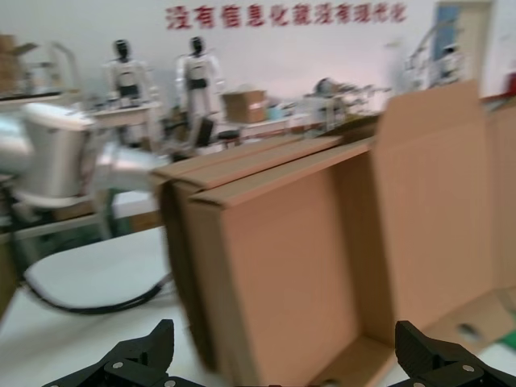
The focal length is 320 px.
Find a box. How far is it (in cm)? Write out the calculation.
Position in the image: (246, 108)
Endpoints: (243, 92), (246, 123)
Size in pixels = √((246 - 243)² + (123 - 92)²) = 31 px
Physical size ≈ 27.2 cm
Depth = focal length · physical size / size in pixels = 320 · 27.2 / 31 = 280.8 cm
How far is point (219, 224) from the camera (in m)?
0.24
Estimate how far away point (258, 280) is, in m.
0.29
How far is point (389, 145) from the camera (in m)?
0.32
